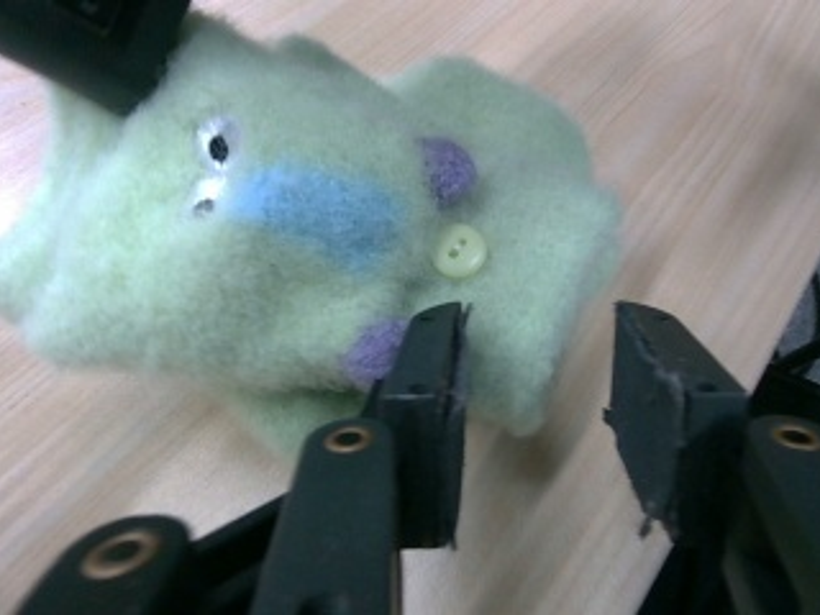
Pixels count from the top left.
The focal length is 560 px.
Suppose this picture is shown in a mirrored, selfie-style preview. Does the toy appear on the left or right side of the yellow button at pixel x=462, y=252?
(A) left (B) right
(B)
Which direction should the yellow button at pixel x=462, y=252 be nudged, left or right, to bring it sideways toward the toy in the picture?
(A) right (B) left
(B)
